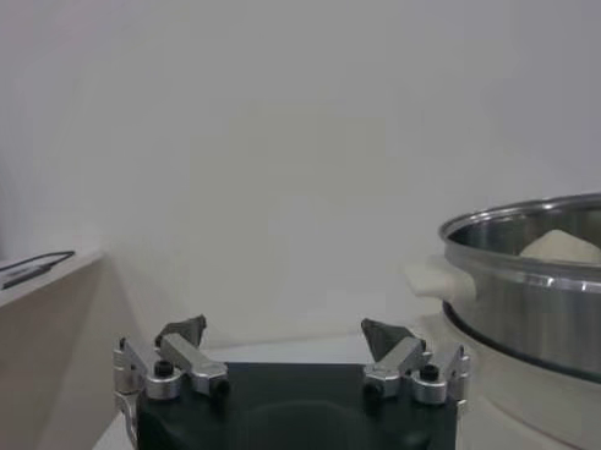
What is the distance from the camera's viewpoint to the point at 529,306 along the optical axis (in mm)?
271

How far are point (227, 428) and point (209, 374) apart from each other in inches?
0.97

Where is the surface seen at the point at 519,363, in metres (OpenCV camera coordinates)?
(0.148, 0.094, 0.283)

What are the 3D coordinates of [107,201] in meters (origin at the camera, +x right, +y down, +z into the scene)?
(-0.339, -0.042, 0.680)

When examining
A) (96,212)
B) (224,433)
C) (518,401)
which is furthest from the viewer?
(96,212)

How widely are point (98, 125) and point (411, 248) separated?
0.567 metres

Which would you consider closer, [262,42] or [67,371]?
[262,42]

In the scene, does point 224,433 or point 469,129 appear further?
point 469,129

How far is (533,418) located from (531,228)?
0.701ft

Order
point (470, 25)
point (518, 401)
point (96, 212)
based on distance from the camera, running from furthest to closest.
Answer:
point (96, 212) → point (470, 25) → point (518, 401)

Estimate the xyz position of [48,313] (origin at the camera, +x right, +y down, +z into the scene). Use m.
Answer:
(-0.472, 0.166, 0.714)

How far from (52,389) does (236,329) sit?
39.3cm

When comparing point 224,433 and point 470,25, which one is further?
point 470,25

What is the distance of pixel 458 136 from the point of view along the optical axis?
0.646m

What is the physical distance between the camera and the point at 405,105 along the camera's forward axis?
2.109 feet

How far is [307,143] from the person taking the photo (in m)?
0.656

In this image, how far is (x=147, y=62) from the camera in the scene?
0.647 m

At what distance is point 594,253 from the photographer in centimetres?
39.4

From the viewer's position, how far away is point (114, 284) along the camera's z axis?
70.2cm

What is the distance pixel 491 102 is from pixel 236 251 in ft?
1.529

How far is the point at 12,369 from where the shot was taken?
734 mm

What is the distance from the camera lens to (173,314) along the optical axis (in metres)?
0.707

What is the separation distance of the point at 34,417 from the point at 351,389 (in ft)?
2.847
